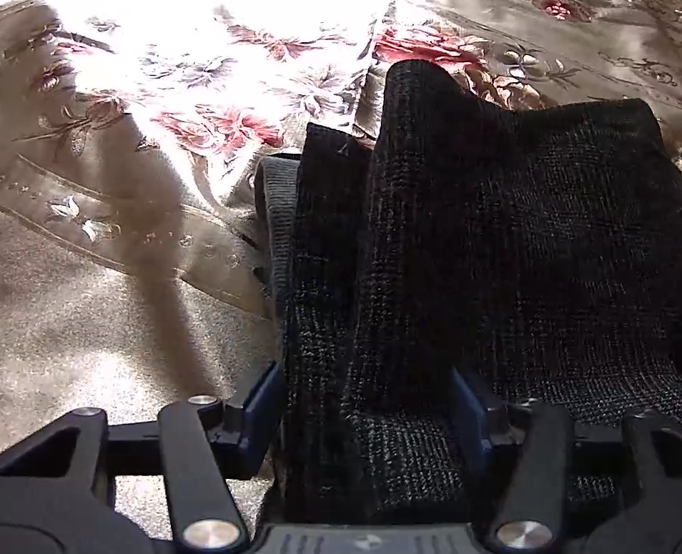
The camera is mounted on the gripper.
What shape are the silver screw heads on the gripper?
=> Round
What's the range from the camera to the shiny floral bedspread at [133, 42], in cm?
=> 36.0
I need the depth offset of point [365, 284] relative to point [653, 451], please. Give it in cm.
=> 8.6
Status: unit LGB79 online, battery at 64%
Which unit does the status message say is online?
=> LGB79
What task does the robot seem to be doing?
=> It seems to be folding or picking up a dark garment.
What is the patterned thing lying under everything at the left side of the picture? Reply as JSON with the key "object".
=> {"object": "floral bedspread"}
Quick one: point [445, 263] nearer the lens than point [603, 224]?
=> yes
